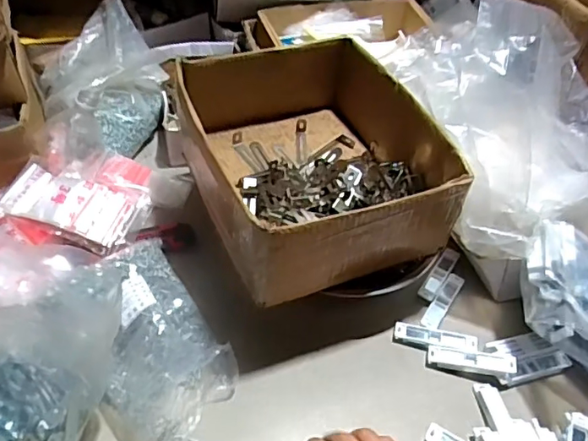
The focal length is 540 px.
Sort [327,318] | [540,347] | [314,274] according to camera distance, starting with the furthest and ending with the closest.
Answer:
1. [327,318]
2. [540,347]
3. [314,274]

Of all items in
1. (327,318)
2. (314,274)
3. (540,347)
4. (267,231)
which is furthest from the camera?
(327,318)

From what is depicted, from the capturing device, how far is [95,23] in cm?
83.6

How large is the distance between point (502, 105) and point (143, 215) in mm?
467

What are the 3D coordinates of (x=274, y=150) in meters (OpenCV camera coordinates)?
(-0.027, -0.095, 0.735)

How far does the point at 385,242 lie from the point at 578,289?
0.664 feet

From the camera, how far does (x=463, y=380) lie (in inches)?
23.82

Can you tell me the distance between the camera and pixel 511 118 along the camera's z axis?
626 mm

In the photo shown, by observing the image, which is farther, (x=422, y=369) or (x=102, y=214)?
(x=102, y=214)

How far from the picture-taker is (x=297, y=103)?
2.547 feet

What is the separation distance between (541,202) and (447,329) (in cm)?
18.1

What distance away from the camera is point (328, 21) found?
3.123 feet

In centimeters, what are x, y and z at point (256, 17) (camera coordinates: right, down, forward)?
(-6.3, -34.0, 90.6)

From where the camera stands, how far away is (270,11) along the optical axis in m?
0.917

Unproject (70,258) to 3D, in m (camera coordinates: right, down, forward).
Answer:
(-0.269, 0.045, 0.652)

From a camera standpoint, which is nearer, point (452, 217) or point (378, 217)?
point (378, 217)

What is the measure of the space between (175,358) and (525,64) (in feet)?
1.669

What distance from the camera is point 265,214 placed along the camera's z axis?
0.620 m

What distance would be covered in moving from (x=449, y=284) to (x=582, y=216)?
17.8 cm

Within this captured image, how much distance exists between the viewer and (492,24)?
618mm

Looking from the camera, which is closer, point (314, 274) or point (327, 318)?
point (314, 274)

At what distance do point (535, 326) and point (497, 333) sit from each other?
0.077 meters

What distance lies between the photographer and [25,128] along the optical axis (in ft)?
2.276
